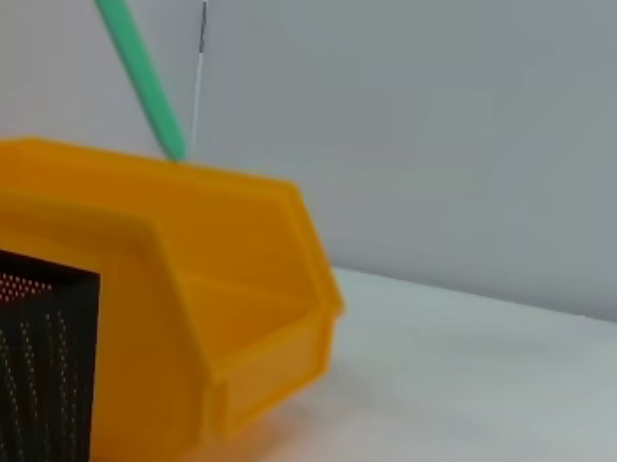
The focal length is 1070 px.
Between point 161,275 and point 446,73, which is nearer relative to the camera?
point 161,275

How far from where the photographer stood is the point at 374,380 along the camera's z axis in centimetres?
63.7

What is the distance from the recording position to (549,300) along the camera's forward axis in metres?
0.845

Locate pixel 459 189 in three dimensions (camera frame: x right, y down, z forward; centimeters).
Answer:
(11.9, -3.3, 85.7)

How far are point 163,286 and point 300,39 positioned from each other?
1.579ft

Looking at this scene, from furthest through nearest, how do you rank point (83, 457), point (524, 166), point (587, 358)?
point (524, 166) > point (587, 358) > point (83, 457)

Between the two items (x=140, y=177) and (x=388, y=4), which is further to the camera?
(x=388, y=4)

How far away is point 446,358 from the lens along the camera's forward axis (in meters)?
0.693

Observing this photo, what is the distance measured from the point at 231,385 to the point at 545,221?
0.449m

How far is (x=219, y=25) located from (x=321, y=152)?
141 millimetres

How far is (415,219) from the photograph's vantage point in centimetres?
87.2

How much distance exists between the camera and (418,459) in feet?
1.754

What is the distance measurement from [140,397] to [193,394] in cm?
2.9

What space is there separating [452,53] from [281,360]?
414 mm

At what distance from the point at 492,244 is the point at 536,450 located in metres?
0.307

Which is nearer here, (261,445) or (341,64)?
(261,445)

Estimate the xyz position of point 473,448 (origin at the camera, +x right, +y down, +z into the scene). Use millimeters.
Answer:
(83, 110, 558)

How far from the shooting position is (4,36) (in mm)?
668

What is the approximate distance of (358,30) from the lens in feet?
2.838

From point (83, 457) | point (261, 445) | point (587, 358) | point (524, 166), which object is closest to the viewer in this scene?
point (83, 457)

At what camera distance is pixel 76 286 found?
0.371m

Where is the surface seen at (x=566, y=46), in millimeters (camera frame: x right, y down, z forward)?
(192, -138, 816)

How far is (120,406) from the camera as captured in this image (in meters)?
0.467
